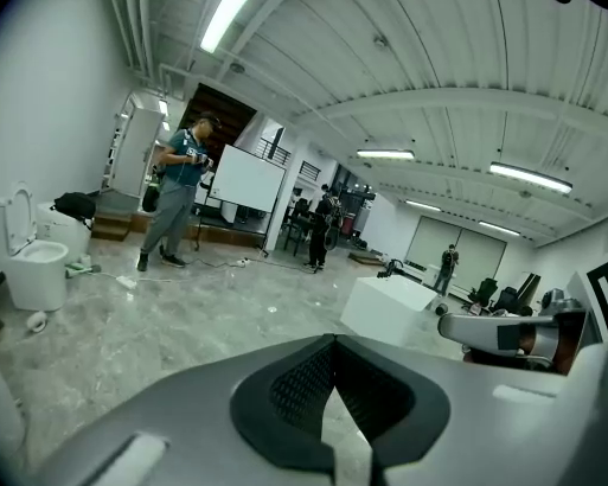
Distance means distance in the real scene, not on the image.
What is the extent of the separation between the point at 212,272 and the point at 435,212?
244.22 inches

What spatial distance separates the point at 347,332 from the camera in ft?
5.656

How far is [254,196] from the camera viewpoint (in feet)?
10.183

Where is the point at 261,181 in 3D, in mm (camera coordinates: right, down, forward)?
(-760, -1063, 3076)

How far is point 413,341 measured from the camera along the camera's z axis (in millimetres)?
1740

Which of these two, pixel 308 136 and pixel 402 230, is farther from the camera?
pixel 402 230

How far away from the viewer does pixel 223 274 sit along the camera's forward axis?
7.229 feet

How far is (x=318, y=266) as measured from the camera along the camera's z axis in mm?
3615

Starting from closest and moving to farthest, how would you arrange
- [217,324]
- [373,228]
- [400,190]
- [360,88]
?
[217,324]
[360,88]
[400,190]
[373,228]

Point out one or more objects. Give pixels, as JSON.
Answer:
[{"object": "person", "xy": [172, 196]}]

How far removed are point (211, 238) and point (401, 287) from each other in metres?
3.168

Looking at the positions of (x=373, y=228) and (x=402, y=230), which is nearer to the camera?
(x=402, y=230)

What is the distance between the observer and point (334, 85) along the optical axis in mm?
1996

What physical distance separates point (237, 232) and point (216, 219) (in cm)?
65.6

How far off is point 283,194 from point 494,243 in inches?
246.71

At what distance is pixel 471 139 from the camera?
5.332ft

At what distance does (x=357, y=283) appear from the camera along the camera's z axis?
5.921 feet

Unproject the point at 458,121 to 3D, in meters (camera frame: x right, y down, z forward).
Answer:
(1.869, -1.605, 1.498)
